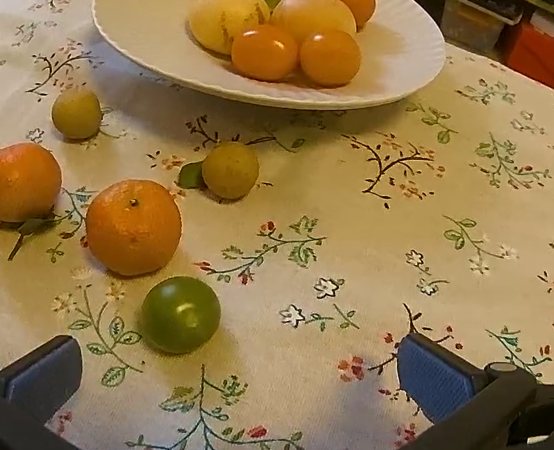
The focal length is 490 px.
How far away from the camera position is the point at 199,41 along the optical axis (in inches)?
10.98

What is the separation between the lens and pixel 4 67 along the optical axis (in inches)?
10.52

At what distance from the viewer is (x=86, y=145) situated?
0.235m

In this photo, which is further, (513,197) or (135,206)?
(513,197)

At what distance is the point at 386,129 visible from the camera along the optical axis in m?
0.263

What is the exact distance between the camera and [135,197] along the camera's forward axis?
0.179 meters

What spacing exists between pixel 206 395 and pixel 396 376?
0.070 meters

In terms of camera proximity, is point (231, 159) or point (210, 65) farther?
point (210, 65)

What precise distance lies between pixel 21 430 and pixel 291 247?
151 mm

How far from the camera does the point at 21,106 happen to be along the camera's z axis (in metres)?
0.247

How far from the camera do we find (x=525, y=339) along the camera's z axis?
7.45 inches

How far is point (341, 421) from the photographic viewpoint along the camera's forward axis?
159 mm

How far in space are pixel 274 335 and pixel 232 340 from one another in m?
0.016

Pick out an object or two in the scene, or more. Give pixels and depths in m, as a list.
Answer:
- green tomato (179, 315): 0.161 m

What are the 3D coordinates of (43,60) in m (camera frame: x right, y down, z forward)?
(-0.144, -0.103, 0.269)

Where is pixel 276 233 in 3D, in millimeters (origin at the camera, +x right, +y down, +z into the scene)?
(0, 4, 211)

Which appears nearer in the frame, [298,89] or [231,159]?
[231,159]
